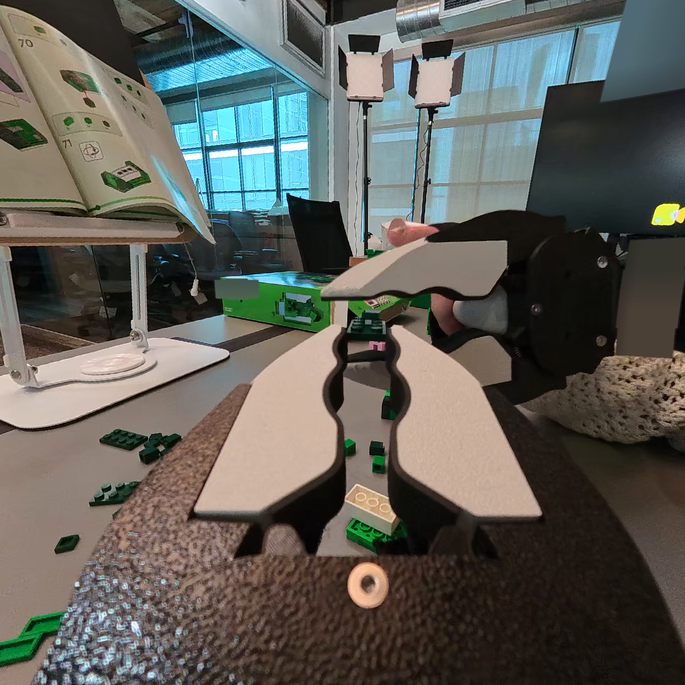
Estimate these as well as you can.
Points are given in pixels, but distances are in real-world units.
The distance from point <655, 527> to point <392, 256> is 0.229 m.
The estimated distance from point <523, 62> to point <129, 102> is 4.605 m.
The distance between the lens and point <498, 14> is 2.874 m.
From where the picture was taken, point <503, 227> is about 0.157 m away.
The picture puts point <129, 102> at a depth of 0.426 m.
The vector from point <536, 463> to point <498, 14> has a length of 4.200 m.
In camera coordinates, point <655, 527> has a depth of 0.188 m.
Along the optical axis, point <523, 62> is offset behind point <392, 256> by 3.332 m.
